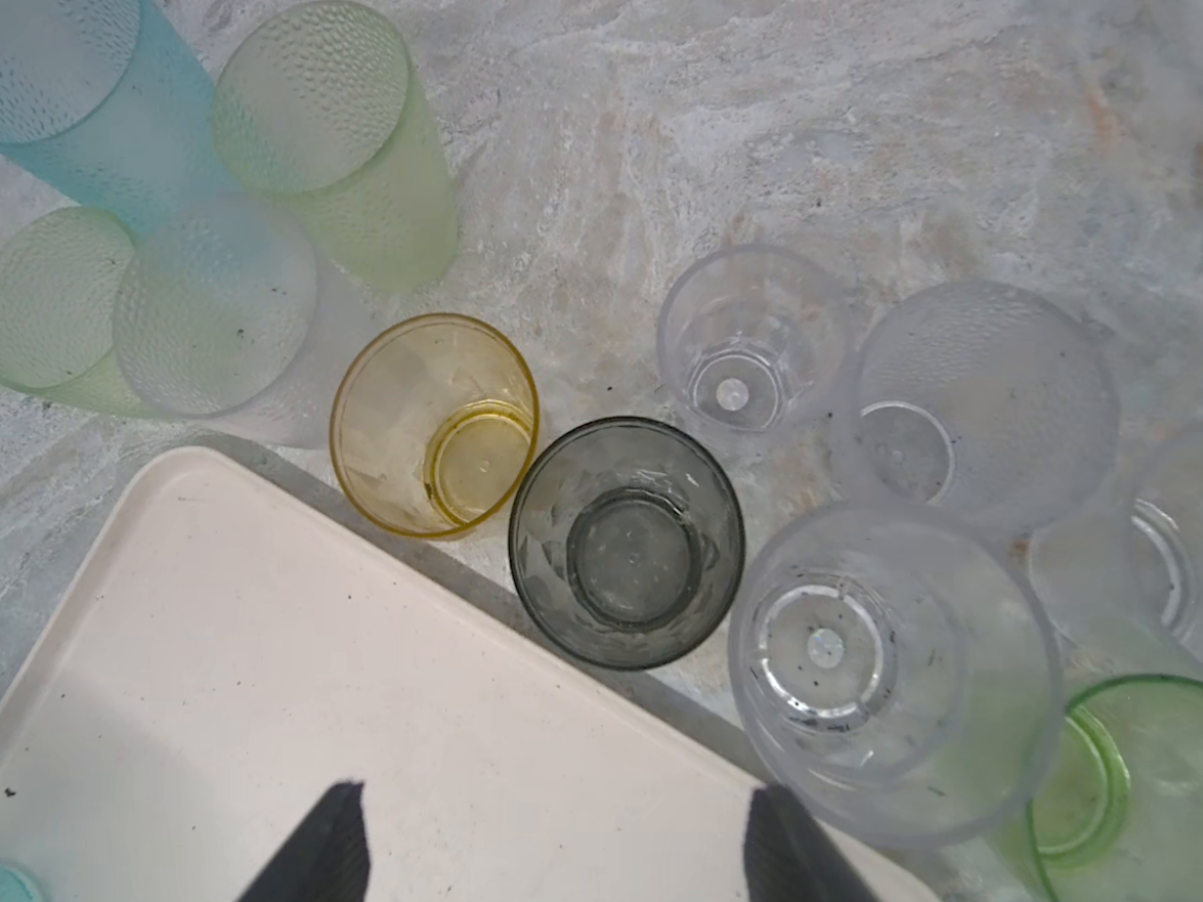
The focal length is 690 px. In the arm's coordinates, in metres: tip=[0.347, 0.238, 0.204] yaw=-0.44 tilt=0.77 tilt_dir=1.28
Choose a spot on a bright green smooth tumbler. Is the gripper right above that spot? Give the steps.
Bright green smooth tumbler: pixel (1178, 843)
Going straight down, the gripper lands at: (621, 710)
Error right in the image ≈ 0.174 m
Error up in the image ≈ -0.033 m
Image right, in the arm's axes = (cos(yaw), sin(yaw)) = (cos(-0.44), sin(-0.44)) = (0.905, -0.426)
Image up, in the arm's axes = (-sin(yaw), cos(yaw)) = (0.426, 0.905)
Move = error right * image right + error up * image up = 0.174 * (0.905, -0.426) + (-0.033) * (0.426, 0.905) = (0.143, -0.104) m
Goal = tip + move = (0.347, 0.238) + (0.143, -0.104) = (0.490, 0.134) m
Distance to move = sqrt(0.143^2 + (-0.104)^2) = 0.177 m
Lined up (within 0.02 m)? 0.177 >= 0.02, so no
